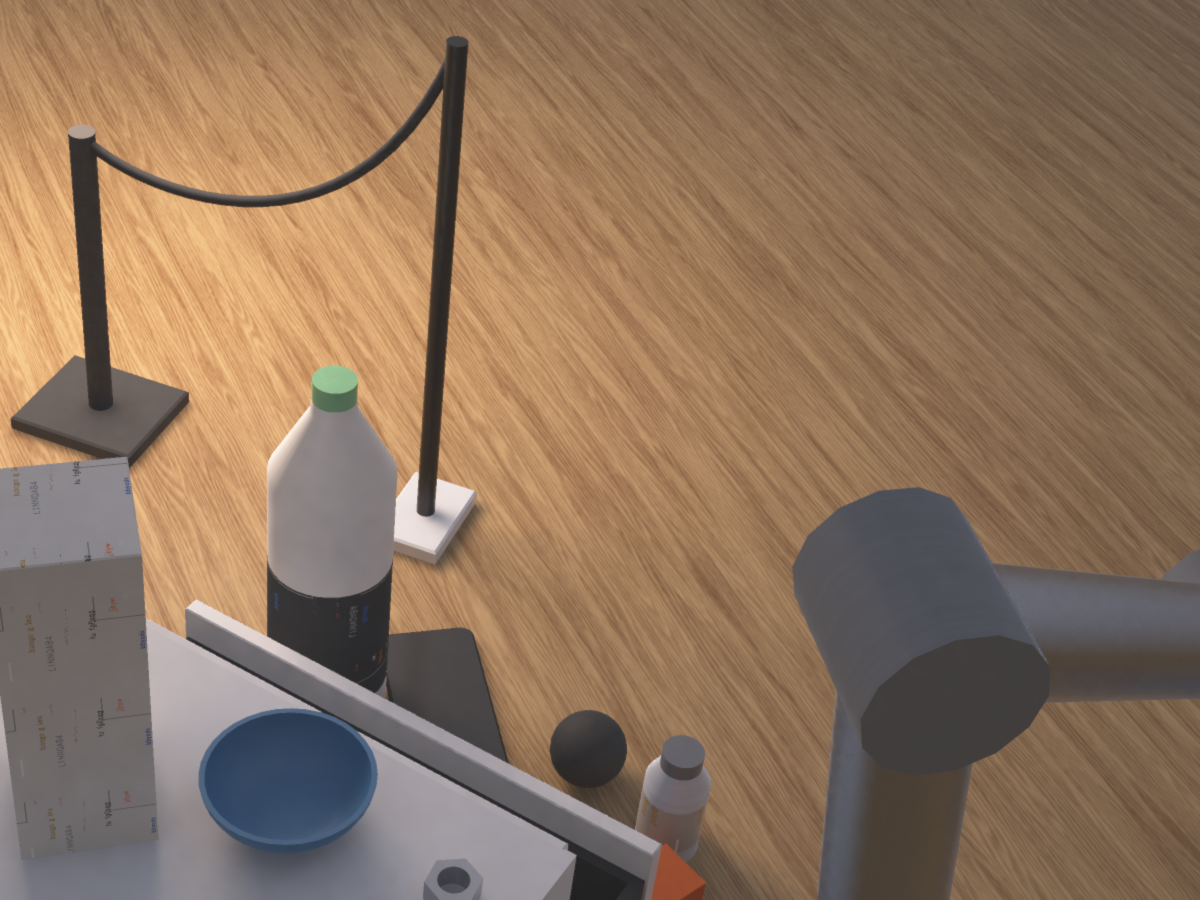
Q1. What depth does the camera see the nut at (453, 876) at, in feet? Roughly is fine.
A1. From the lens, the nut at (453, 876) is about 3 ft away.

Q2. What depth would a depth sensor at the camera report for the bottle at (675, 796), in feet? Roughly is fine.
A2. Looking through the camera, the bottle at (675, 796) is about 4 ft away.

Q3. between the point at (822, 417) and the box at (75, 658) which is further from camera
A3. Of the point at (822, 417) and the box at (75, 658), the one with the larger depth is the point at (822, 417).

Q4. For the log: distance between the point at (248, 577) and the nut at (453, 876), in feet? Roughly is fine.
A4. As the crow flies, the point at (248, 577) to the nut at (453, 876) is 2 ft.

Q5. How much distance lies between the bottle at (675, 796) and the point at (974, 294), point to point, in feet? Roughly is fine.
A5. The bottle at (675, 796) and the point at (974, 294) are 3 ft apart.

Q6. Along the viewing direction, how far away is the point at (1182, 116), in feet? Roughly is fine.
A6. From the lens, the point at (1182, 116) is about 8 ft away.

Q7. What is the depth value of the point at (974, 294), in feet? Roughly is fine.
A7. The camera sees the point at (974, 294) at a depth of 7 ft.

